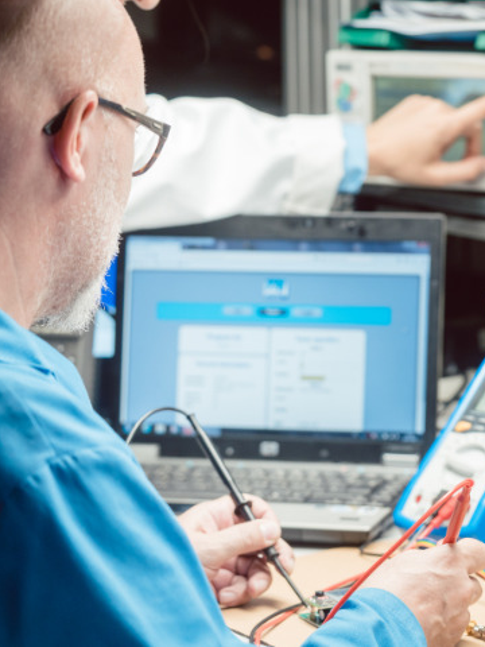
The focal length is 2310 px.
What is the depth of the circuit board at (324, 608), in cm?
198.1
